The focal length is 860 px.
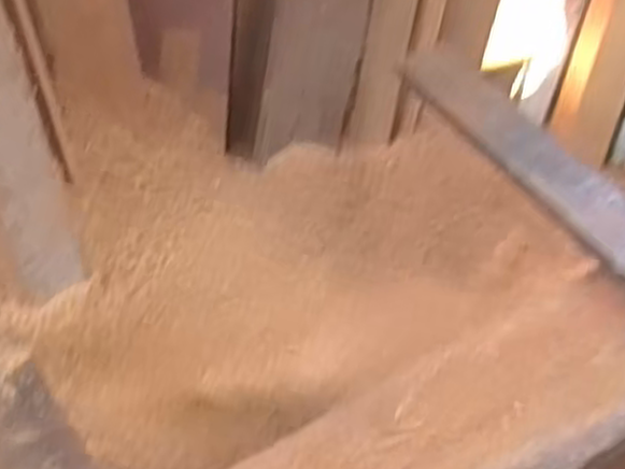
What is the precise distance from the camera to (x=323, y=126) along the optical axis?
133.5 cm

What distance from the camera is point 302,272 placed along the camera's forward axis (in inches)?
52.67

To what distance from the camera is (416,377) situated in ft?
2.914

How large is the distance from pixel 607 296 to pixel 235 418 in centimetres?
50.1

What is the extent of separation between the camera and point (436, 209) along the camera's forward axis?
1.439 m

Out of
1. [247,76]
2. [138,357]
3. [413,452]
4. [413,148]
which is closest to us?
[413,452]

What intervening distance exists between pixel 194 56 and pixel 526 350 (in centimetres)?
64.8

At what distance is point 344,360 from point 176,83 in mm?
475

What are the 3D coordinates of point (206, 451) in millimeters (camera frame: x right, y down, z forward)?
(-140, 283, 1118)

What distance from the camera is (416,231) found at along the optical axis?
56.55 inches

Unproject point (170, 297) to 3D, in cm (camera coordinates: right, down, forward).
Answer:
(-20.7, 9.2, 124.3)

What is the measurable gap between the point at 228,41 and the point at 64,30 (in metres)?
0.245

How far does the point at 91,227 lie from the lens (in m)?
1.198

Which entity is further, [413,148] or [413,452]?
[413,148]

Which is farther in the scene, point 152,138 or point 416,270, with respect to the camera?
point 416,270

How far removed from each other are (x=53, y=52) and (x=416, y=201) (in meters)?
0.630

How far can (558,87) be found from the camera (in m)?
1.596

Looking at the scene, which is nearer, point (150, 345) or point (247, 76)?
point (150, 345)

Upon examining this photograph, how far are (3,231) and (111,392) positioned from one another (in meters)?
0.253

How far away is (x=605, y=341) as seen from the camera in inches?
37.10

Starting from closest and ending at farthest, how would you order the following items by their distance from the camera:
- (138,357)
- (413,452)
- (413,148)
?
(413,452) < (138,357) < (413,148)

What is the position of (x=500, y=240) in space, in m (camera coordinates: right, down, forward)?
(0.332, 0.010, 1.538)

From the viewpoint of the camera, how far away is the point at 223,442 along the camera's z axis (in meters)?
1.130
